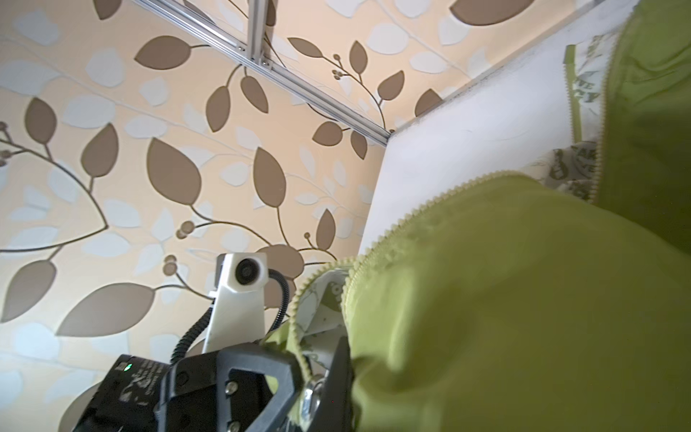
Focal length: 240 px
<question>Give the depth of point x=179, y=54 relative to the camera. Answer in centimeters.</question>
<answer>approximately 57.4 cm</answer>
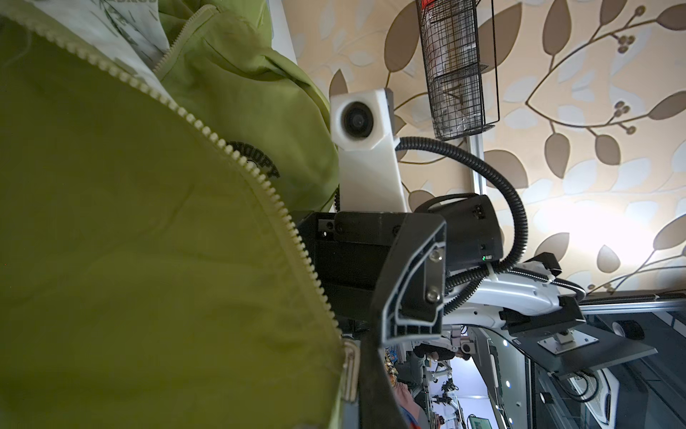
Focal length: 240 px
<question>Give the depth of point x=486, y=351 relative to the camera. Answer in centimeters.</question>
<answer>approximately 73.5 cm</answer>
